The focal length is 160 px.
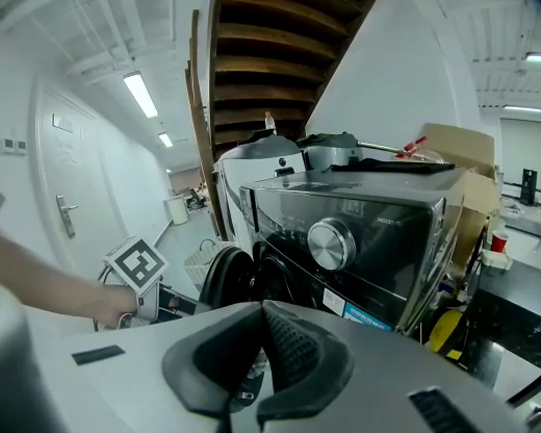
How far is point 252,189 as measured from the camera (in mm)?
426

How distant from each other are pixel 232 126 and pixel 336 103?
1.151m

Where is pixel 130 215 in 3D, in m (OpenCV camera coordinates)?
(-1.992, -0.027, 1.789)

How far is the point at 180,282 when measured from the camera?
1.367 metres

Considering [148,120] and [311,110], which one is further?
[148,120]

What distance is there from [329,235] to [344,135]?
137.5 cm

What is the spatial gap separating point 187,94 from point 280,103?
1.079 m

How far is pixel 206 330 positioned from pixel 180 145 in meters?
4.906

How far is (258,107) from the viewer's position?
1566mm

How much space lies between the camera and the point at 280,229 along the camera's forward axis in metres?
0.316

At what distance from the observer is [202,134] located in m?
1.613

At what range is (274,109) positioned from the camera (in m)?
1.652

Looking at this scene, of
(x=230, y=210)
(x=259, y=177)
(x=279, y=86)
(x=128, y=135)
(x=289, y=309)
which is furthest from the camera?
(x=128, y=135)

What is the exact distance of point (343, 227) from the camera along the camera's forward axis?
0.565 ft

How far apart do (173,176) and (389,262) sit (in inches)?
191.55

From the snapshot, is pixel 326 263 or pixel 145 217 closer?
pixel 326 263

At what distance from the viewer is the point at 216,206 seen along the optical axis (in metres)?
1.836

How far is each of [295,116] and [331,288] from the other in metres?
2.109

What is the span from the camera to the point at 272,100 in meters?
1.449

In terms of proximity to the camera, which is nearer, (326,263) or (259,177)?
(326,263)

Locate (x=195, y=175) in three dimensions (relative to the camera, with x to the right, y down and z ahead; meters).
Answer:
(-2.127, -1.182, 4.136)

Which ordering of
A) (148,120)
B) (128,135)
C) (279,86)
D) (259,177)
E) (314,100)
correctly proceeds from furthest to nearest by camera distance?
(148,120)
(128,135)
(314,100)
(279,86)
(259,177)

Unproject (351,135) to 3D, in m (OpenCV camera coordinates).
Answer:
(0.704, -0.706, 1.222)
